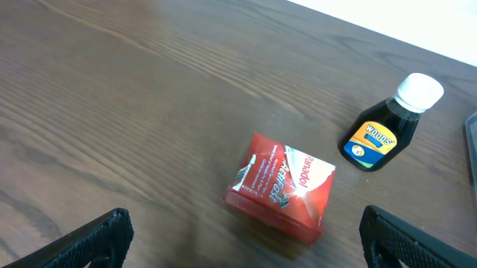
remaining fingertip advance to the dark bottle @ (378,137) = 5.5 in
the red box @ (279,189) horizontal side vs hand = Right
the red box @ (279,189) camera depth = 8.0 in
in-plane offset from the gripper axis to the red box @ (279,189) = Right by 1.3 in and down by 2.3 in
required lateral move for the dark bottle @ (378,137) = Right
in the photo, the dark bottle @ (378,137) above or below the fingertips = Above
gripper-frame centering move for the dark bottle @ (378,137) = Right by 5.3 in and down by 1.3 in
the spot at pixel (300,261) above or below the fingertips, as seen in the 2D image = Below
